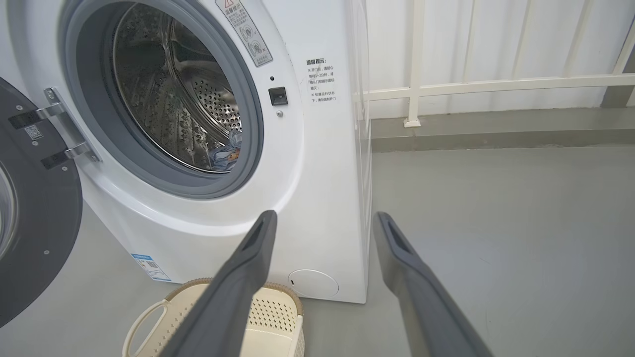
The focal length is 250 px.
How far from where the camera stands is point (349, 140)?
0.991 ft

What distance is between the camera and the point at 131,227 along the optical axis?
0.50 meters

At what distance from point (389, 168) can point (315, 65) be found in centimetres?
73.5

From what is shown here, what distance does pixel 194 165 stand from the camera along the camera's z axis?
19.83 inches

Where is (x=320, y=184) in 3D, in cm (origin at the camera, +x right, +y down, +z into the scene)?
(0.4, 0.9, 34.6)

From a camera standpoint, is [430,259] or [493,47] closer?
[430,259]

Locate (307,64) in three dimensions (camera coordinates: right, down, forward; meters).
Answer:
(-0.012, -0.124, 0.264)

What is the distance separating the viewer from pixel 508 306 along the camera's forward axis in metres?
0.46

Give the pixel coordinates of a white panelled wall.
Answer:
(442, 40)

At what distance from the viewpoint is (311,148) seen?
318 millimetres

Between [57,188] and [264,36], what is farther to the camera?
[57,188]

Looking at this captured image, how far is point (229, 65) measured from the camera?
0.963 ft

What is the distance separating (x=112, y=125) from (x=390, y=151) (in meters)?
0.92

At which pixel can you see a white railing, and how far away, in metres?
[496,84], 0.938 metres

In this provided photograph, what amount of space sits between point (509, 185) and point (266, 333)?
31.90 inches

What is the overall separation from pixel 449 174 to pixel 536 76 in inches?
21.73

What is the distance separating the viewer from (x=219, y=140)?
2.253 feet

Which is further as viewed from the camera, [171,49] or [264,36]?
[171,49]

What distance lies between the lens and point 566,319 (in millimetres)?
415
